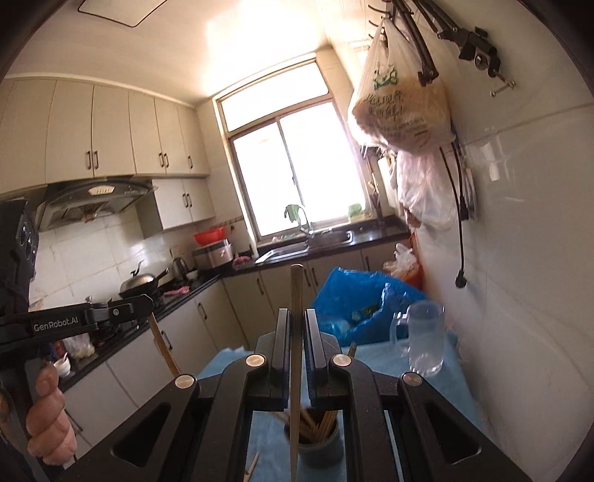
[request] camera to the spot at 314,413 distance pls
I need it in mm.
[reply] 294mm
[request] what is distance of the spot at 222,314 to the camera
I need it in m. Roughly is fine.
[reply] 1.68m
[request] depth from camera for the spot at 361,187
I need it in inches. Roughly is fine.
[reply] 74in
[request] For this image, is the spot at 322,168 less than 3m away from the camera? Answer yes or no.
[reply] yes
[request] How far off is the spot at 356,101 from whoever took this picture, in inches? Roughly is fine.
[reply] 16in
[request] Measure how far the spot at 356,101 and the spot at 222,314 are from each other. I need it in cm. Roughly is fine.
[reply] 165cm
